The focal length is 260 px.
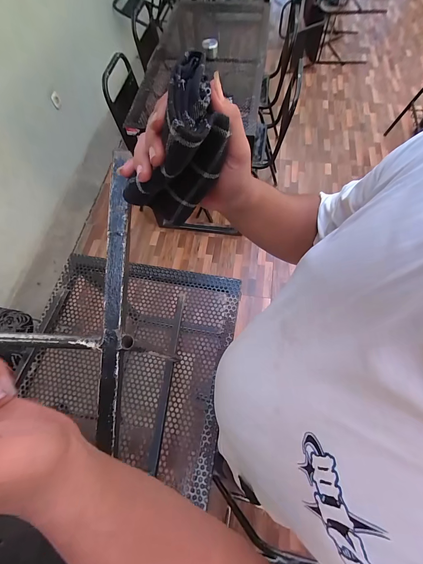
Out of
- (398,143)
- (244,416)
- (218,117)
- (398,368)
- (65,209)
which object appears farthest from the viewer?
(398,143)

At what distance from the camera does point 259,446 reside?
284 millimetres

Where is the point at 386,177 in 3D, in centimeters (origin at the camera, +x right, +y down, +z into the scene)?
(17.6, -10.5, 25.9)

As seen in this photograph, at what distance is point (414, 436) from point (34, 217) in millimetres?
2063

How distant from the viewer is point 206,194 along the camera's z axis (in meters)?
0.265

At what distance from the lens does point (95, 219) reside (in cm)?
180.6

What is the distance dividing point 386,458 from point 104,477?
0.605ft

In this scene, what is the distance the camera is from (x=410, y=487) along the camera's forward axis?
0.141 metres

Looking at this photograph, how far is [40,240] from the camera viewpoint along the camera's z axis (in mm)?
1703

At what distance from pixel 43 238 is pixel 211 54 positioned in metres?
1.473

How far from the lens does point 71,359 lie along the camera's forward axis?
2.441 feet

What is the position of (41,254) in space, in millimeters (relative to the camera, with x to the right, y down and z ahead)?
(-1118, -181, 1696)

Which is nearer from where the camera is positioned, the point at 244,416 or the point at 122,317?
the point at 122,317

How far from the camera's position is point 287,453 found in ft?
0.754

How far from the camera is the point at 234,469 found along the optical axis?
1.762ft

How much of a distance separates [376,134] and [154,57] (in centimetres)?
179.1

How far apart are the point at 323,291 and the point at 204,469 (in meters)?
0.582

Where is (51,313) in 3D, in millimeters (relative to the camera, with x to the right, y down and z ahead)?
(-470, 93, 757)

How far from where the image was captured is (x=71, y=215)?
6.053 ft

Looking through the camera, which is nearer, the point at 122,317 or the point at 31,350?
the point at 122,317

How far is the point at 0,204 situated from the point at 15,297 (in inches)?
22.30

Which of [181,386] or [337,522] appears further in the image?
[181,386]

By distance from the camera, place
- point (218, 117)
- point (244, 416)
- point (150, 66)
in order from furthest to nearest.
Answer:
point (150, 66), point (244, 416), point (218, 117)
